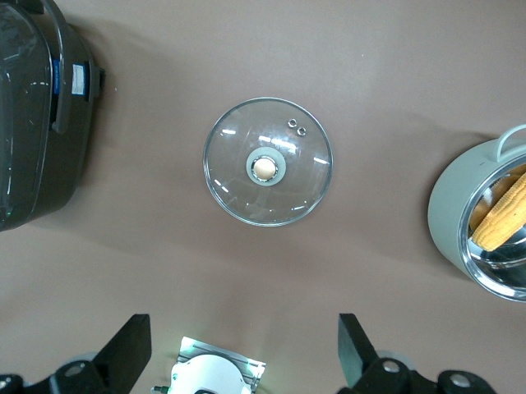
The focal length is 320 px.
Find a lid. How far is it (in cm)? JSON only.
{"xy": [267, 160], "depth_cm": 54.3}
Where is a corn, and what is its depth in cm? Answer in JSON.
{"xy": [505, 219], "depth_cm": 50.6}
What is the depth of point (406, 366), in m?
0.106
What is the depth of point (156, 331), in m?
0.709
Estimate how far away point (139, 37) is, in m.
0.553
